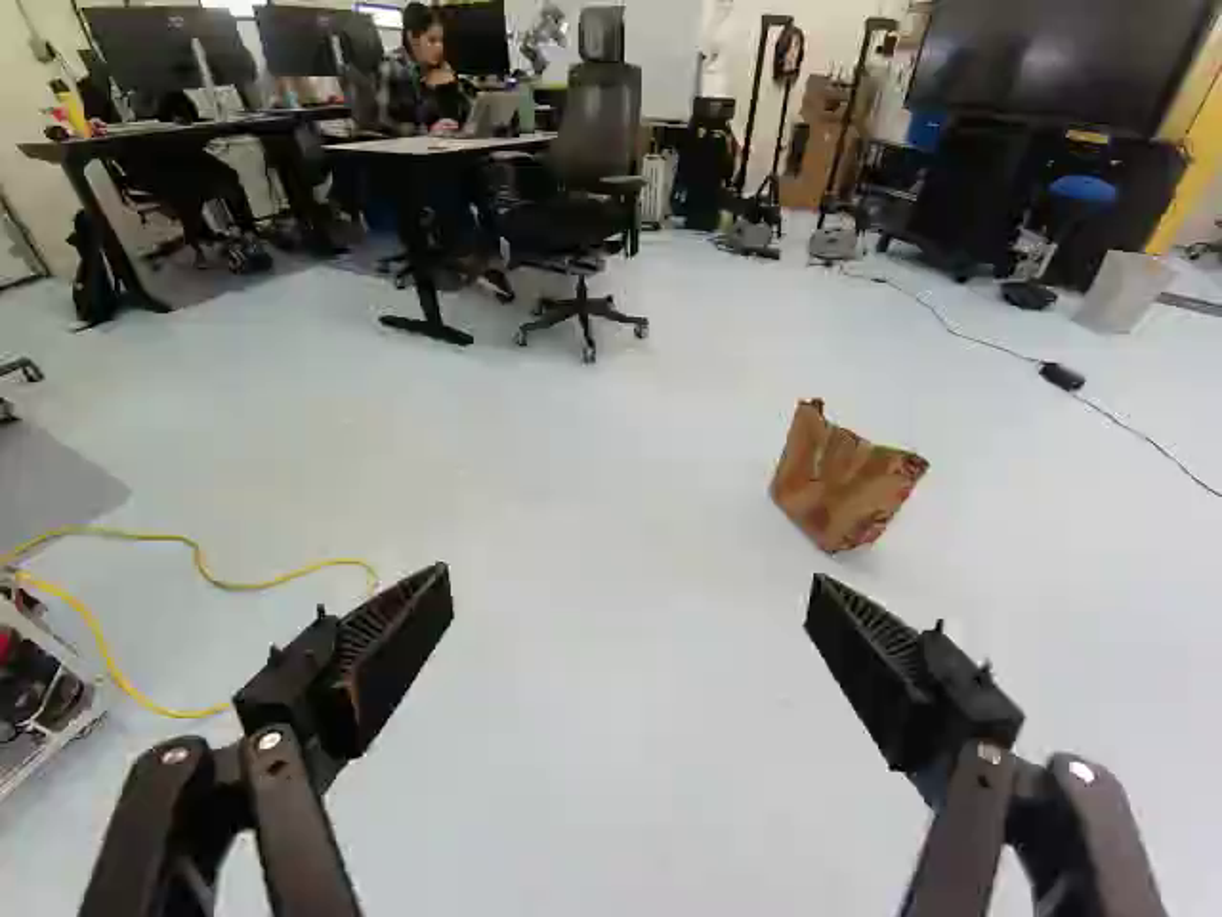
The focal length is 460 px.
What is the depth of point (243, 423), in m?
1.69
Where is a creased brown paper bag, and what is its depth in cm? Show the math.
Location: (841, 486)
Edge pixels: (783, 453), (893, 515)
Size in the image = sqrt((893 - 783)**2 + (515 - 453)**2) = 126 px
True size ~ 33.8 cm
Depth = focal length * true size / size in the image = 460 * 33.8 / 126 = 123.4 cm
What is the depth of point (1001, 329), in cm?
259.0
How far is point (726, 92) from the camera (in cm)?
376.4
